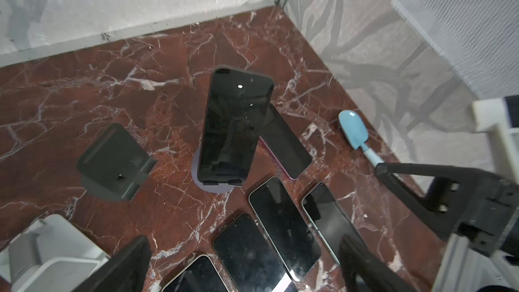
(1) In which direction and by how much should the end effector translate sideways to align with the blue scoop located at (354,130) in inches?
Solution: Right: 10.1 inches
(2) In which direction and by how much should the end effector translate sideways to align with the phone located at (234,126) in inches?
Solution: Left: 0.5 inches
(3) In the direction the gripper is pointing, how far off is the blue scoop located at (354,130) in inches?
Solution: 13.5 inches
(4) How far does the hand have to reach forward to get level with the phone located at (234,126) in inches?
Solution: 5.8 inches
